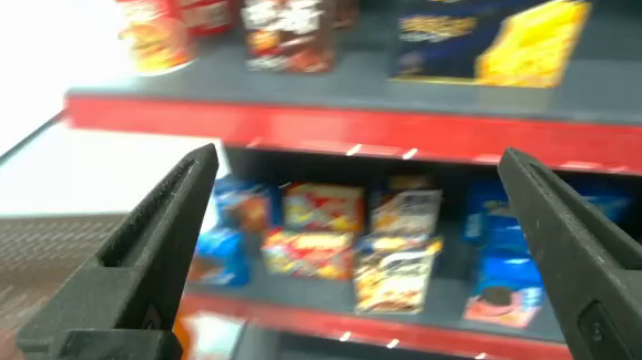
Which has the lower depth value, the spot at column 332, row 215 or the spot at column 241, row 58?
a: the spot at column 241, row 58
b: the spot at column 332, row 215
a
I need to know if the spot at column 9, row 258 is closer than 0.6 m to the camera.
a: No
b: Yes
b
When you look at this photo, can you tell me which of the two, the spot at column 297, row 170 or the spot at column 423, row 130, is positioned farther away from the camera that took it?
a: the spot at column 423, row 130
b: the spot at column 297, row 170
b
distance from camera to the spot at column 287, row 119?
a: 0.188 m
b: 0.357 m
c: 0.099 m
d: 0.052 m
b
does the camera sit more than 0.4 m from the spot at column 421, row 187
a: No
b: Yes
b
